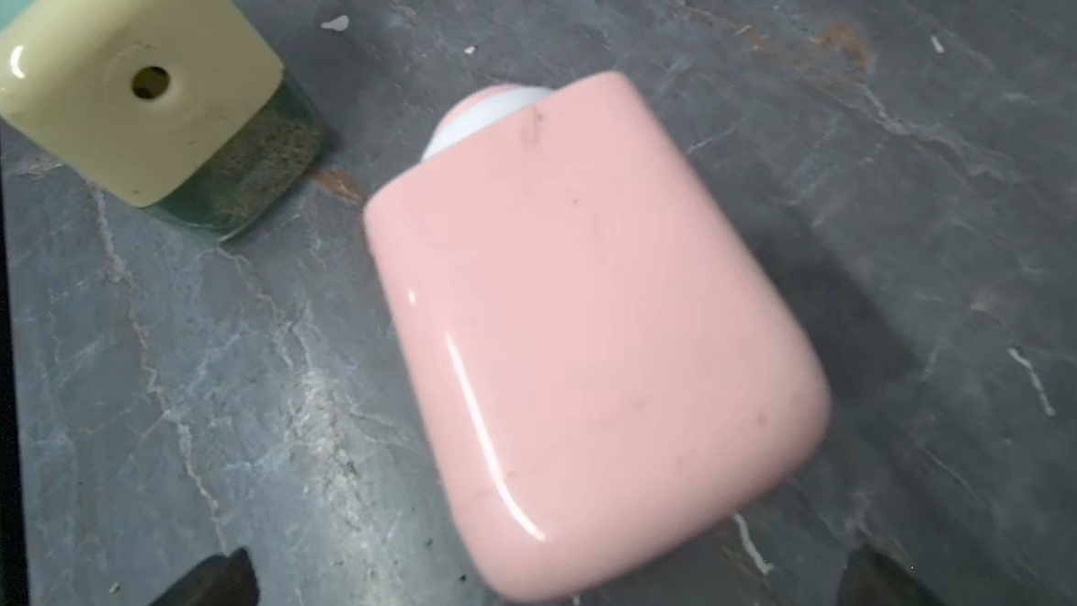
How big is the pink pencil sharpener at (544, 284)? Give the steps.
Real size ~ 7.3 cm
Opposite edges: (446, 116), (691, 536)
Apparent size = sqrt((691 - 446)**2 + (536 - 116)**2) = 486 px
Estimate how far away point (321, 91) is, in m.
0.22
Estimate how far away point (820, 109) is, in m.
0.18
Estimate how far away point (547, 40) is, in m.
0.21
